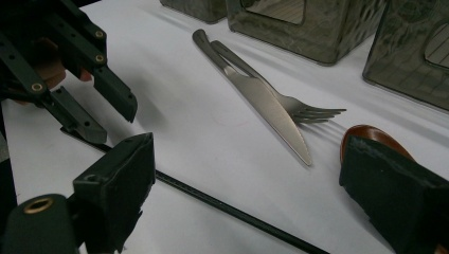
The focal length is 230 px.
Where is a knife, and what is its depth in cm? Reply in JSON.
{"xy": [250, 86], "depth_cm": 20.8}
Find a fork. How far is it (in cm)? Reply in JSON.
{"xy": [304, 113], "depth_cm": 17.7}
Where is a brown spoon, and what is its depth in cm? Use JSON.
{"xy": [366, 131], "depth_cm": 13.2}
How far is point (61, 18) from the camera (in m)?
0.174
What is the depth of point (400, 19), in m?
0.155
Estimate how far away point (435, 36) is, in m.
0.145
